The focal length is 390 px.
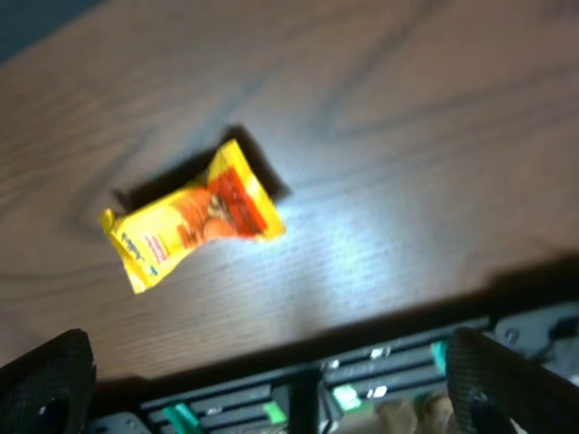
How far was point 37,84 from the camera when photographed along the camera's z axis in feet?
0.785

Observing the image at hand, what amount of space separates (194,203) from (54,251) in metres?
0.146

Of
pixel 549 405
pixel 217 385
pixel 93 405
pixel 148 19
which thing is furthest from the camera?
pixel 93 405

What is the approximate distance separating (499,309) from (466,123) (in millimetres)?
136

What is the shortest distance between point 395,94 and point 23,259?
1.004 ft

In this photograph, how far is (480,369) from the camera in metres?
0.084

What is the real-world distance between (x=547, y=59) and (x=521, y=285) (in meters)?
0.151

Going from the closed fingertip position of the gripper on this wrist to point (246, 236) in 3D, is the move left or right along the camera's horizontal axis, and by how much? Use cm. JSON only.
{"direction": "left", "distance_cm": 2.1}

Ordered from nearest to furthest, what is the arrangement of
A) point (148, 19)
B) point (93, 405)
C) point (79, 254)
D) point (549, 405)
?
point (549, 405)
point (148, 19)
point (79, 254)
point (93, 405)

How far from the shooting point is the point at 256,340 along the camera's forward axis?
32.6 cm

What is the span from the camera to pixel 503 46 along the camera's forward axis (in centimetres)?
21.8

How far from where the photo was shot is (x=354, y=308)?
0.997ft

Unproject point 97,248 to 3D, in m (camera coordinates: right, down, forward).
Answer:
(-0.149, 0.025, 0.294)

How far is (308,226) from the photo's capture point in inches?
10.79

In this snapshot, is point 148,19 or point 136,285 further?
point 136,285

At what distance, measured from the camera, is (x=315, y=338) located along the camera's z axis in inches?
12.61

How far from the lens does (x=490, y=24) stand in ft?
0.699

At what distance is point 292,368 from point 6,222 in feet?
0.829

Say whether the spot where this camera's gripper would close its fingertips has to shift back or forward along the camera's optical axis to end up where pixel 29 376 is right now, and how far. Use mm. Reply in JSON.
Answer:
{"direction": "back", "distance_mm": 27}

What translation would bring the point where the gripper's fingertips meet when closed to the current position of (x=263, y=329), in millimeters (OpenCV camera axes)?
(-15, 58, 225)

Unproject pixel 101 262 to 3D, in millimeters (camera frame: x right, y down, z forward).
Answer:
(-148, 36, 299)

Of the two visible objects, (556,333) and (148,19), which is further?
(556,333)

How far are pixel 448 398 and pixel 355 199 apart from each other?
0.185 m

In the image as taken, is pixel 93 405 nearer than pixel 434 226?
No

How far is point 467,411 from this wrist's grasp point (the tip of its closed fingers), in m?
0.047

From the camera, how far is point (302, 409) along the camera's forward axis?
0.994ft

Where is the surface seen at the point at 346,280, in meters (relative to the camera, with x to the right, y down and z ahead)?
(0.042, 0.047, 0.293)
